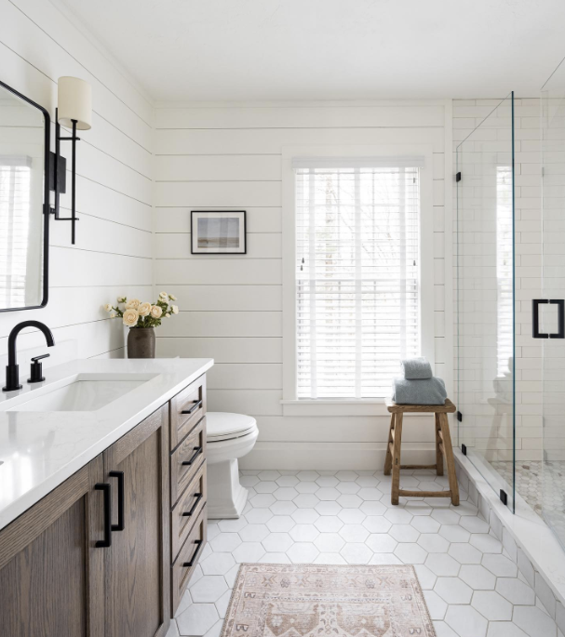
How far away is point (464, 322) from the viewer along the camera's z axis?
2861mm

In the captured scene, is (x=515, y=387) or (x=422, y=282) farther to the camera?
(x=422, y=282)

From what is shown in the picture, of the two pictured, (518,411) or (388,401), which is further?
(388,401)

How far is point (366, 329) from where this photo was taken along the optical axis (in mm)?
3104

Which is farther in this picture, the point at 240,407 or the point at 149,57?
the point at 240,407

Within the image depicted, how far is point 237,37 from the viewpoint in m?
2.34

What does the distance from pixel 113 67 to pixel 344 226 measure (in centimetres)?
161

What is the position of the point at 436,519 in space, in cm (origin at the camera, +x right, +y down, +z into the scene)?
(81, 105, 246)

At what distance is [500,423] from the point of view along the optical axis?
2.34 meters

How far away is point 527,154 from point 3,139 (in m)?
2.19

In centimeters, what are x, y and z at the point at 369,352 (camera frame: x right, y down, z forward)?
(57, 23, 310)

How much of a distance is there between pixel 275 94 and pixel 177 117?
2.17ft

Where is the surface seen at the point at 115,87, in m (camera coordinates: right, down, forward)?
(-0.90, -1.25, 2.54)

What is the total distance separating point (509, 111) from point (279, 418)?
2.18 m

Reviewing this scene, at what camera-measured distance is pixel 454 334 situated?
10.0 feet

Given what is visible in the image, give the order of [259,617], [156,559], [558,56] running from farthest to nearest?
1. [558,56]
2. [259,617]
3. [156,559]

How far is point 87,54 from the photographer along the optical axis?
7.32ft

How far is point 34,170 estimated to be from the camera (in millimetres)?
1765

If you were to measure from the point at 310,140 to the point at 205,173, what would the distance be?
2.37 feet

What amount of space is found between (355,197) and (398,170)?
335mm

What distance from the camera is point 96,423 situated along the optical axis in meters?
1.12

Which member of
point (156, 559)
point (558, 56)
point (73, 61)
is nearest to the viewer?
point (156, 559)

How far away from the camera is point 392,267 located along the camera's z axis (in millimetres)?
3092
